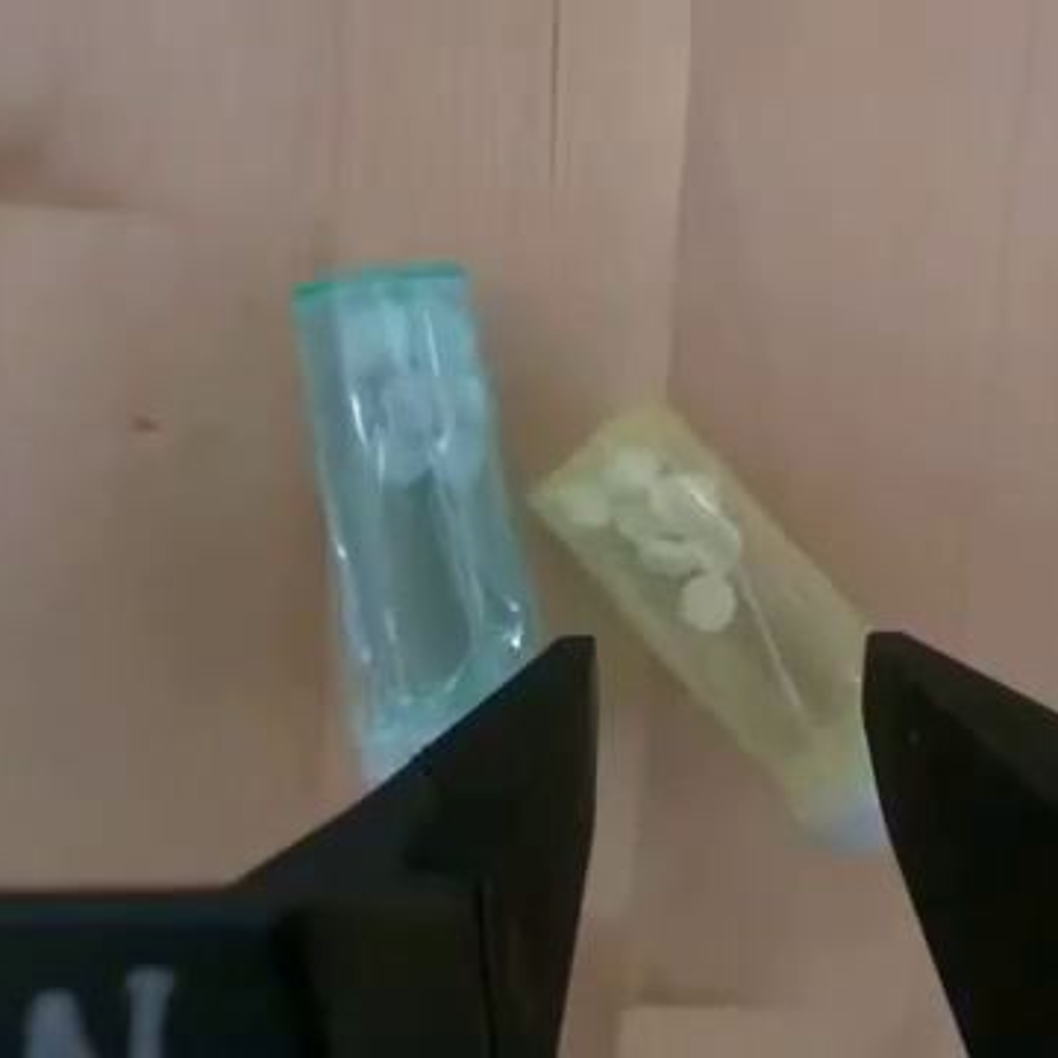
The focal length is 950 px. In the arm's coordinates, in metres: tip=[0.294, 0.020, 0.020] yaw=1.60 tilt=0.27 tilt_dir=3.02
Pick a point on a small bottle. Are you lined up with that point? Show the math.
Small bottle: at (733, 603)
Where the gripper would land: (719, 661)
Error right in the picture ≈ 0.001 m
Error up in the picture ≈ 0.007 m
Picture right, in the arm's axes = (cos(yaw), sin(yaw)) = (cos(1.60), sin(1.60)) = (-0.029, 1.000)
Picture up, in the arm's axes = (-sin(yaw), cos(yaw)) = (-1.000, -0.029)
Move = error right × picture right + error up × picture up = 0.001 × (-0.029, 1.000) + 0.007 × (-1.000, -0.029) = (-0.007, 0.001) m
Target = tip + move = (0.294, 0.020) + (-0.007, 0.001) = (0.287, 0.021) m
Distance to move = √((-0.007)² + 0.001²) = 0.007 m
Lined up (within 0.02 m)? 0.007 < 0.02, so yes
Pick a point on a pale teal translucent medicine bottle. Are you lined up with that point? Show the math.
Pale teal translucent medicine bottle: at (412, 483)
Where the gripper would land: (719, 661)
Error right in the picture ≈ -0.038 m
Error up in the picture ≈ 0.022 m
Picture right, in the arm's axes = (cos(yaw), sin(yaw)) = (cos(1.60), sin(1.60)) = (-0.029, 1.000)
Picture up, in the arm's axes = (-sin(yaw), cos(yaw)) = (-1.000, -0.029)
Move = error right × picture right + error up × picture up = -0.038 × (-0.029, 1.000) + 0.022 × (-1.000, -0.029) = (-0.021, -0.039) m
Target = tip + move = (0.294, 0.020) + (-0.021, -0.039) = (0.273, -0.019) m
Distance to move = √((-0.021)² + (-0.039)²) = 0.044 m
Lined up (within 0.02 m)? 0.044 ≥ 0.02, so no
